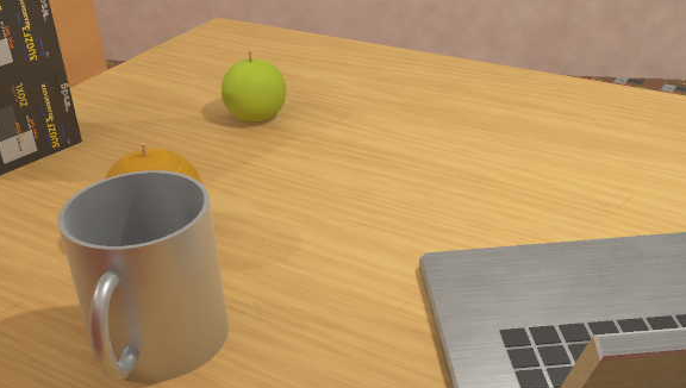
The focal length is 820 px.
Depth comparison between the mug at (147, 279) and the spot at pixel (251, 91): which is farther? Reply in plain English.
the spot at pixel (251, 91)

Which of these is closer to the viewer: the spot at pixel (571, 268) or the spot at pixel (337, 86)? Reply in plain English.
The spot at pixel (571, 268), I think.

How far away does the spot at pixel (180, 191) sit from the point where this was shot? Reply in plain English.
I'd estimate 53.5 centimeters.

